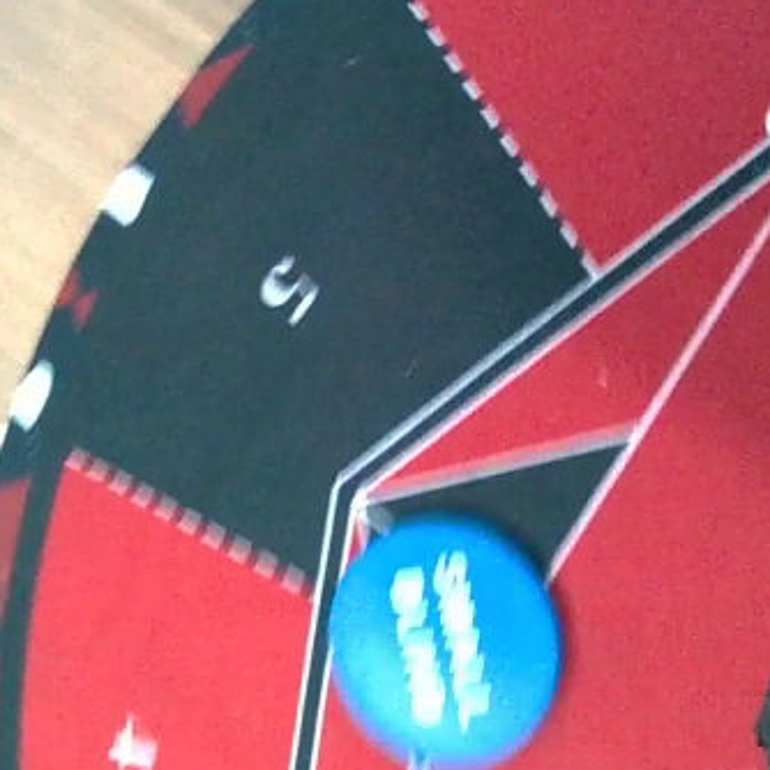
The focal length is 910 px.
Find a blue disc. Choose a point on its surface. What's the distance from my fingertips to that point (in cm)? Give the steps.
Where the fingertips would meet: pixel (374, 728), depth ≈ 9.6 cm
Blue disc: pixel (446, 635), depth ≈ 17.7 cm
Forward = object depth - fingertip depth = 17.7 - 9.6 = 8.1 cm
Right of the fingertips ≈ 1.4 cm
Down from the fingertips ≈ 0.9 cm
Total distance = √(forward² + right² + down²) = √(8.1² + 1.4² + 0.9²) = 8.3 cm
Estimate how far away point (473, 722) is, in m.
0.174
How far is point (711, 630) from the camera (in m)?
0.160
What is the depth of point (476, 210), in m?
0.184
